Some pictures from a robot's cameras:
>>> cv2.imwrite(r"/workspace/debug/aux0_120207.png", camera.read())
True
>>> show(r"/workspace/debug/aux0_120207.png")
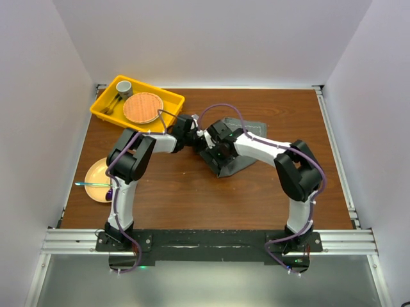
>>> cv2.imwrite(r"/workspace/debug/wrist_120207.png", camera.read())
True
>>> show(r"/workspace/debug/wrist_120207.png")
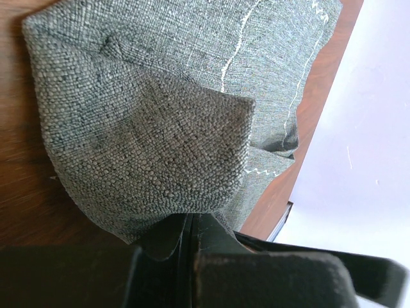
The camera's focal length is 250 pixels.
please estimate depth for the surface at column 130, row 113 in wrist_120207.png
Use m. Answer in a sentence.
The depth of the surface at column 130, row 113 in wrist_120207.png is 0.098 m.
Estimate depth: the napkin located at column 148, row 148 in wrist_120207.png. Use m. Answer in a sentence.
Relative to the camera, the napkin located at column 148, row 148 in wrist_120207.png sits at a depth of 0.094 m.
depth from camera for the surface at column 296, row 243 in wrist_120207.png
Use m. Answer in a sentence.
Relative to the camera, the surface at column 296, row 243 in wrist_120207.png sits at a depth of 0.777 m.
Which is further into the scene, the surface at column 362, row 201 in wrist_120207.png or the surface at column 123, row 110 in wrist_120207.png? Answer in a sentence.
Of the surface at column 362, row 201 in wrist_120207.png and the surface at column 123, row 110 in wrist_120207.png, the more distant from the viewpoint is the surface at column 362, row 201 in wrist_120207.png.
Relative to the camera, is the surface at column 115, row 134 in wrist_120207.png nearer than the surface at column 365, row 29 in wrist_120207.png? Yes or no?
yes
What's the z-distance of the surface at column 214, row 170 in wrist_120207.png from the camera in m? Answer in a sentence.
Measured from the camera, the surface at column 214, row 170 in wrist_120207.png is 0.090 m away.
